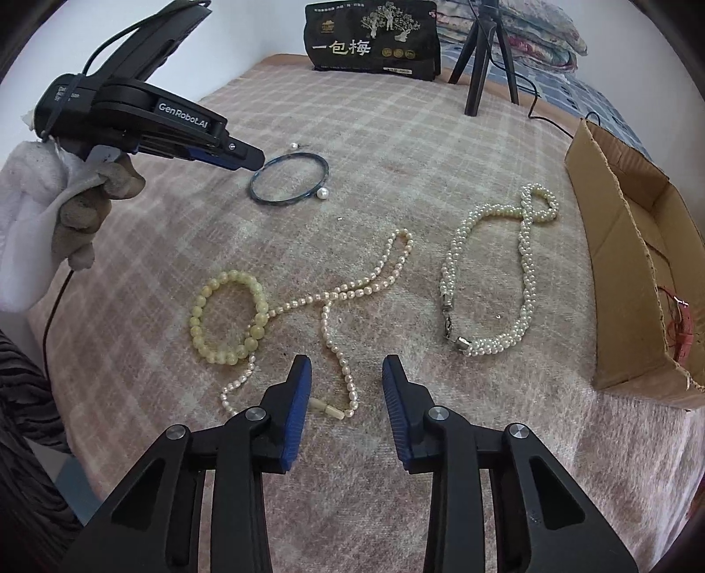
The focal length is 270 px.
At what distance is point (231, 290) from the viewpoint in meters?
0.163

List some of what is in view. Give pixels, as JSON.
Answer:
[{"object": "black snack bag", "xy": [375, 39]}, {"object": "tripod", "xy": [477, 66]}, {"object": "twisted pearl necklace", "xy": [528, 280]}, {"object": "red watch strap", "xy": [685, 329]}, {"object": "yellow bead bracelet", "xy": [227, 318]}, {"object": "thin pearl strand", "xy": [347, 295]}]

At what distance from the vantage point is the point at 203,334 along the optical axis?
15.1 cm

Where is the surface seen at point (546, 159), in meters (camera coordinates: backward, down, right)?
(-0.209, -0.144, 0.216)

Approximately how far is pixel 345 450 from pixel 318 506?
0.034 metres

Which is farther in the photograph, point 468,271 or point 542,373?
point 468,271

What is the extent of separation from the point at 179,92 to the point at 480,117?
0.522 metres

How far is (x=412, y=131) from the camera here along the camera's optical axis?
0.767 ft

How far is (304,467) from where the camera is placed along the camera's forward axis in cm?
11.1

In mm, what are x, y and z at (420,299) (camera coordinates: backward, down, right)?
(-148, 4, 41)

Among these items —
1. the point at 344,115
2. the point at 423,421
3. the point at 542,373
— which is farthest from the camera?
the point at 344,115

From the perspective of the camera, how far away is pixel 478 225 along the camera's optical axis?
0.556 ft

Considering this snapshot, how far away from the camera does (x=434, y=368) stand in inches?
5.06

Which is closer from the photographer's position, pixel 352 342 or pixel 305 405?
pixel 305 405

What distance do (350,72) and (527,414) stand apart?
0.512 m

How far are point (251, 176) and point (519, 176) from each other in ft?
0.801

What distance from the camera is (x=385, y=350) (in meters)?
0.136

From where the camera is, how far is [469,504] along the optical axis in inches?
1.58
